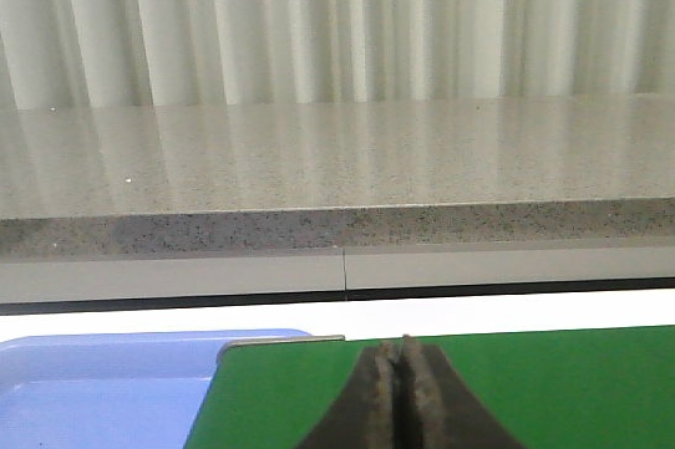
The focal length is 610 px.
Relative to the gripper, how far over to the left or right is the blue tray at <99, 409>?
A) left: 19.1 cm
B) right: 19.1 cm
A) left: 19.1 cm
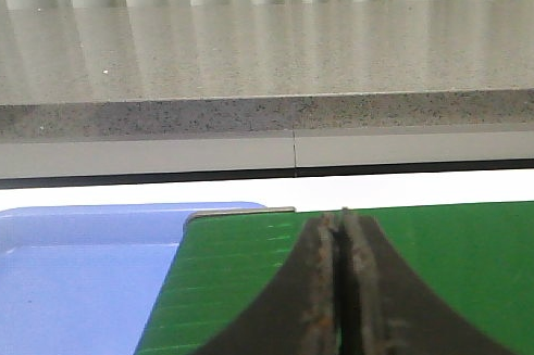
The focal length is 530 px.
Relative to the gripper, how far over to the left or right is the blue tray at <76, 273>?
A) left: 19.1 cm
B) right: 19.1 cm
A) left: 19.1 cm
